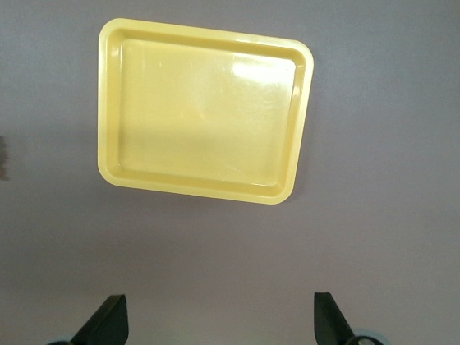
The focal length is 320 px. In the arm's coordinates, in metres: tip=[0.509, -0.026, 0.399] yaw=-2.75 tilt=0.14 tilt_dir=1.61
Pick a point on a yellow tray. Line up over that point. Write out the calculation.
Yellow tray: pixel (202, 115)
Spot straight below the gripper: (244, 160)
Error right in the image: about -0.068 m
Error up in the image: about 0.078 m
Image right, in the arm's axes = (cos(yaw), sin(yaw)) = (cos(-2.75), sin(-2.75)) = (-0.924, -0.382)
Image up, in the arm's axes = (-sin(yaw), cos(yaw)) = (0.382, -0.924)
Move = error right * image right + error up * image up = -0.068 * (-0.924, -0.382) + 0.078 * (0.382, -0.924) = (0.093, -0.046) m
New position = tip + move = (0.509, -0.026) + (0.093, -0.046) = (0.602, -0.072) m
Distance to move = sqrt(0.093^2 + (-0.046)^2) = 0.104 m
Already lined up (within 0.02 m)? 0.104 >= 0.02, so no
